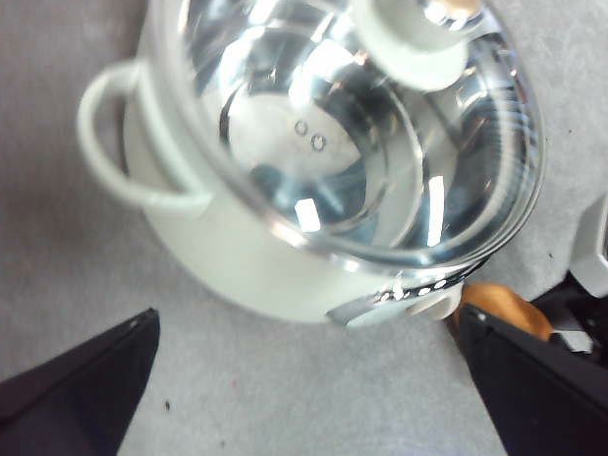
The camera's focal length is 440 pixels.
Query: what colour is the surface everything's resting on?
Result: it's grey.
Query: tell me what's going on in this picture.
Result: a pale pot with a see-through lid sits on a grey surface, seen from above. dark gripper fingers come in from the bottom corners, and there's something orange-brown near the lower right along with some black and white items.
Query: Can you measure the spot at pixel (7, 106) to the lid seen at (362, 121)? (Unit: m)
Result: About 0.259 metres apart.
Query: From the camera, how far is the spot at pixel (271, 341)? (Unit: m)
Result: The depth is 0.315 metres.
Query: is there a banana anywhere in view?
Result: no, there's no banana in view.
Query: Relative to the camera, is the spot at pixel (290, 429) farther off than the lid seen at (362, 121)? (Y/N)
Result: N
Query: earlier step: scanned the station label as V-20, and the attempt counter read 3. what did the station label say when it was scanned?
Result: the station label was V-20.
